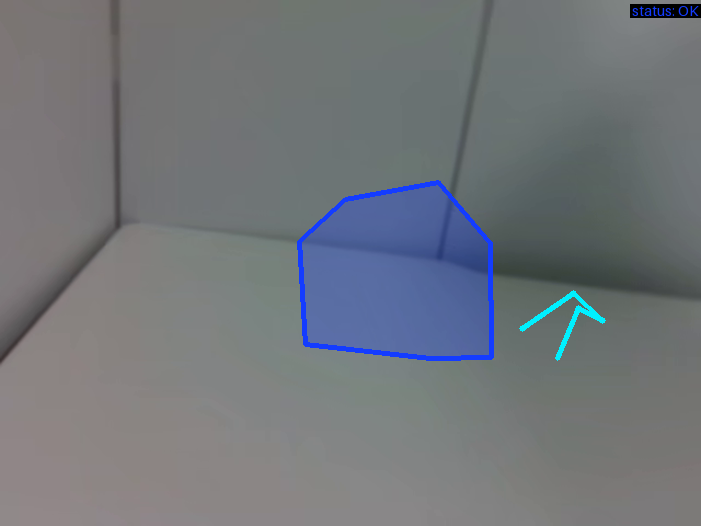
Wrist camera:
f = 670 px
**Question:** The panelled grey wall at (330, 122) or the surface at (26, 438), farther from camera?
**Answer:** The panelled grey wall at (330, 122).

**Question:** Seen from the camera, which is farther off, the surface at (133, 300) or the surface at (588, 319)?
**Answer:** The surface at (588, 319).

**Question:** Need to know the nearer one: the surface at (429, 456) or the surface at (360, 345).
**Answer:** The surface at (429, 456).

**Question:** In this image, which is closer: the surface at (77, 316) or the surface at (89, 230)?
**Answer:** The surface at (77, 316).

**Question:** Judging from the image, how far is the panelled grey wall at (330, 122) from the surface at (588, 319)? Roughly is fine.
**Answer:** ~35 cm.

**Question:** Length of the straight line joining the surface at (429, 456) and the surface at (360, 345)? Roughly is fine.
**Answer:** ~15 cm.

